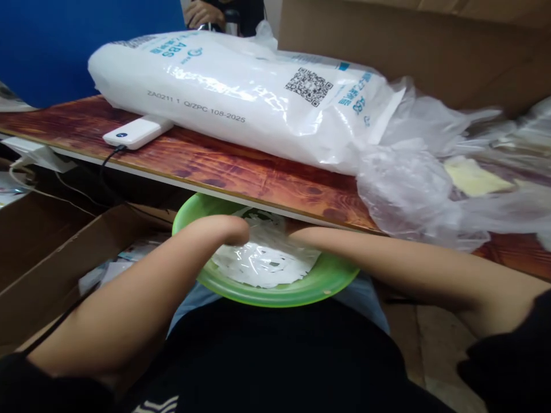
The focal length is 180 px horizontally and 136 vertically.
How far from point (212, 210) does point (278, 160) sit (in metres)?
0.21

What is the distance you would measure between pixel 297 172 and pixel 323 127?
118 mm

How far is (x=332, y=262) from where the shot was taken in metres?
0.37

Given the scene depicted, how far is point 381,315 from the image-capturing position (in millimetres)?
403

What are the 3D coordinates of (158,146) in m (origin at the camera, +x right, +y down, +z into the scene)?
(-0.262, -0.178, 0.384)

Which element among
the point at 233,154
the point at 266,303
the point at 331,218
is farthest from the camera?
the point at 233,154

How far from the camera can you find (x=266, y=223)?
47.4 cm

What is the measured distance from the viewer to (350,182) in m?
0.39

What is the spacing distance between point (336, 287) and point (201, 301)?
25.5cm

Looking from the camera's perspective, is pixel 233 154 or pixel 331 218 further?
pixel 233 154

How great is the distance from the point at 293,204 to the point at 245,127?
21.6 cm

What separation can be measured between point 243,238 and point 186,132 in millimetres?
385

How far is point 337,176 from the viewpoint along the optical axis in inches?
15.71

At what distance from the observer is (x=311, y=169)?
15.88 inches

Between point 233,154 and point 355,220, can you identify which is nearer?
point 355,220

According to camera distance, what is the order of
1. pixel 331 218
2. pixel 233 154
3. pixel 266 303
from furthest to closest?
pixel 233 154 → pixel 331 218 → pixel 266 303

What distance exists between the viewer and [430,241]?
276 mm

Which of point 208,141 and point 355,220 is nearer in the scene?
point 355,220

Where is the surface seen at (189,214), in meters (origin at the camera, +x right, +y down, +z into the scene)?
(-0.162, 0.021, 0.329)

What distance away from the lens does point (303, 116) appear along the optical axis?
0.33 metres

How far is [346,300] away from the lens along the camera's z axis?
0.35 metres

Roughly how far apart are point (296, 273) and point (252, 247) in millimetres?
119

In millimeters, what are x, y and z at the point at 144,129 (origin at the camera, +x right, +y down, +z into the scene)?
(-286, -222, 372)
